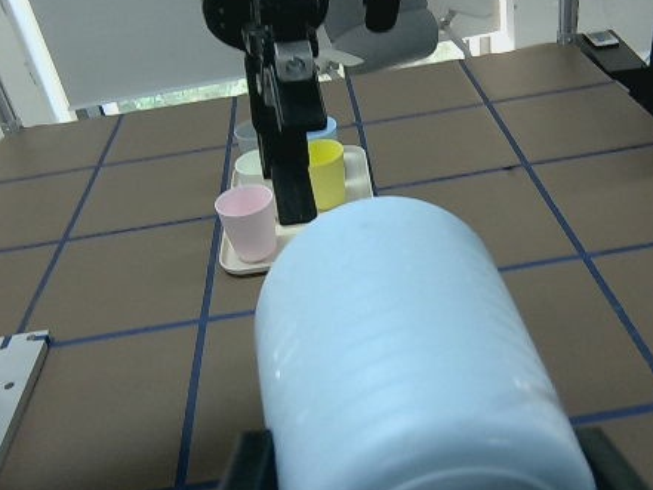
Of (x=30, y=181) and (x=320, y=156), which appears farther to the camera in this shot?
(x=30, y=181)

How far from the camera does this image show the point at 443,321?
14.2cm

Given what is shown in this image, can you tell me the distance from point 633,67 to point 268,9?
114.1 cm

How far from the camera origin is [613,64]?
50.62 inches

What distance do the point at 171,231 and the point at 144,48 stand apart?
3.187 ft

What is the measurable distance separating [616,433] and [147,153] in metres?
0.956

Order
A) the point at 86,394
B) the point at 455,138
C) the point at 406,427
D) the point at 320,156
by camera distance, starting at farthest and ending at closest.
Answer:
the point at 455,138, the point at 320,156, the point at 86,394, the point at 406,427

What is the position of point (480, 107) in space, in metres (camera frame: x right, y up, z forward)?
(0.278, 0.249, 1.222)

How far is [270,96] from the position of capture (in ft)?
1.287

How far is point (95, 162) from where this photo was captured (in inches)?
50.67

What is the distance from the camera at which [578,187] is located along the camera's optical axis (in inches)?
37.95

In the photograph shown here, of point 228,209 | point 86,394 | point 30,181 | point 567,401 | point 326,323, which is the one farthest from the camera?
point 30,181

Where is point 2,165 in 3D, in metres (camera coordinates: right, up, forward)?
(-0.616, 0.153, 1.346)

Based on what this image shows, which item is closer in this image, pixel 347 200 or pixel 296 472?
pixel 296 472

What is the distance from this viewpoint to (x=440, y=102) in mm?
1267

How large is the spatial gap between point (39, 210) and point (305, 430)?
44.83 inches

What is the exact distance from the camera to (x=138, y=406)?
76.1cm

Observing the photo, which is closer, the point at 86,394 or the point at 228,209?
the point at 86,394

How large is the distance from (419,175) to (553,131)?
24.6cm

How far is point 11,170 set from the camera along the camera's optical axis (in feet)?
4.311

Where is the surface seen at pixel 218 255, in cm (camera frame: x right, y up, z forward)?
(-15.0, -1.4, 97.1)

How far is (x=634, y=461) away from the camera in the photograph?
599 mm

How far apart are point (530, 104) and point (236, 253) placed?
0.605 metres
